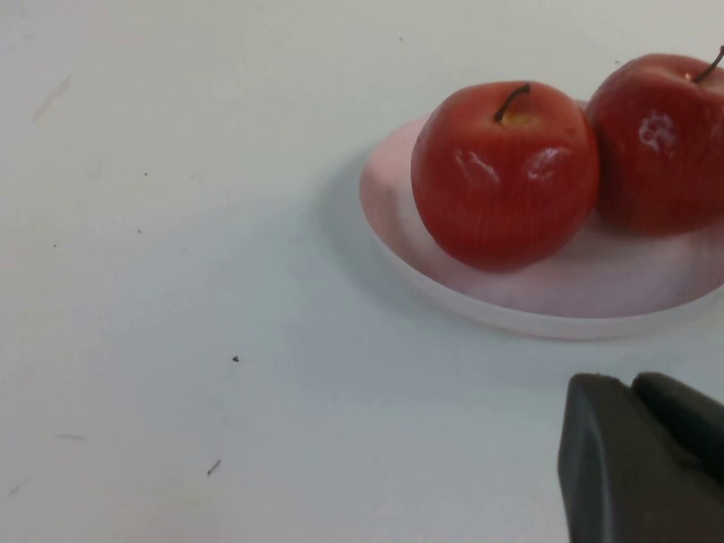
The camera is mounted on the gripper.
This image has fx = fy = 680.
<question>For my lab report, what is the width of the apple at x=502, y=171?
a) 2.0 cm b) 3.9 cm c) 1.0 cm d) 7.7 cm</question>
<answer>d)</answer>
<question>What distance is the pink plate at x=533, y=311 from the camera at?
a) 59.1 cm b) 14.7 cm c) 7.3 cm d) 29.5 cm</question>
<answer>d)</answer>
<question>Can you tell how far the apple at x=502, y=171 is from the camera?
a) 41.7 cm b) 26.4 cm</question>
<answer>b)</answer>
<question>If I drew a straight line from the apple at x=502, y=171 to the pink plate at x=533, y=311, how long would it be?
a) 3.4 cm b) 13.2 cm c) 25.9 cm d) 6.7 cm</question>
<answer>d)</answer>
